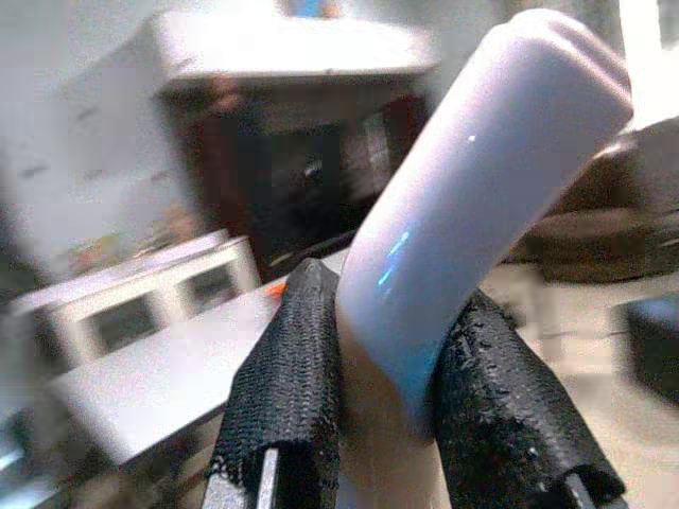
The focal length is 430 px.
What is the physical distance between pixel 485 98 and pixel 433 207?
1.8 centimetres

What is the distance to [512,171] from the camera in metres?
0.063

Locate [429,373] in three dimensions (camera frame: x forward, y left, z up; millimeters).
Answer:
(71, -15, -21)

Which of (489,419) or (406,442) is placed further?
(406,442)

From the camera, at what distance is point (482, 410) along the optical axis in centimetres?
5.8

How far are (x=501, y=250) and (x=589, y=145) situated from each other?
0.020 meters

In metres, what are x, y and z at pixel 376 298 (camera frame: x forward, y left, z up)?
(0.070, -0.006, -0.008)

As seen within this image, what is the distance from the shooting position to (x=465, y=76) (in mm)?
69

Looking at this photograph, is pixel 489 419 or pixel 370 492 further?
pixel 370 492

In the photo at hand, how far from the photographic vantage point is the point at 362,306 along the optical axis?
7.2cm

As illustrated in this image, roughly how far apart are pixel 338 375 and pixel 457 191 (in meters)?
0.034

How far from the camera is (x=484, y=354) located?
6.4 centimetres

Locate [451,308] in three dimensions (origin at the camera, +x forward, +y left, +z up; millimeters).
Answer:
(68, -18, -9)

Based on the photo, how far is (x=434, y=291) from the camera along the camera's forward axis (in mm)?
67

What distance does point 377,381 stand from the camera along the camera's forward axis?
7.4 centimetres

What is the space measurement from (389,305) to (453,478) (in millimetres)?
27

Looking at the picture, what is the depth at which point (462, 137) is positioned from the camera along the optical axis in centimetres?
6.5

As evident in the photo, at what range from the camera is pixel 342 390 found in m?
0.076

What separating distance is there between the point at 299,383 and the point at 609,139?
0.059m
